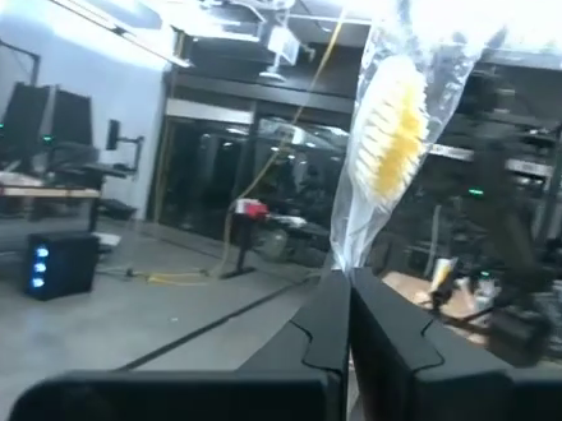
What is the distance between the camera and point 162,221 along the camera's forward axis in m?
5.917

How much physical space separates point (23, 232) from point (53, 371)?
4.982 ft

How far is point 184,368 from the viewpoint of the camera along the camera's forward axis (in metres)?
2.744

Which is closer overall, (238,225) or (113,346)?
(113,346)

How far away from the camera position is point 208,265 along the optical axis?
16.778 ft

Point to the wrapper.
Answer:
(341, 257)

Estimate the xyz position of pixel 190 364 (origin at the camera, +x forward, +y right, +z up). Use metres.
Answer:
(2.814, -0.599, -1.035)

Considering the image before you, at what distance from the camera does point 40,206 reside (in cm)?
364.7

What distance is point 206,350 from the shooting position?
3.051 m

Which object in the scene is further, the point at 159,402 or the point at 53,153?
the point at 53,153

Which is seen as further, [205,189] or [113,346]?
[205,189]

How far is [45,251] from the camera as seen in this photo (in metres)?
3.350

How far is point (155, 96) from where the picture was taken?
5751 mm

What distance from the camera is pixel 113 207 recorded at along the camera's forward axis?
5564 mm

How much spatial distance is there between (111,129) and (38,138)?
1.505 meters

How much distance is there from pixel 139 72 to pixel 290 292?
3460 millimetres

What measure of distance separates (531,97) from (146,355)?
14.606 ft

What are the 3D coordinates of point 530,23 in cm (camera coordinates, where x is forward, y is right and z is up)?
(338.1, 214.8, 161.2)
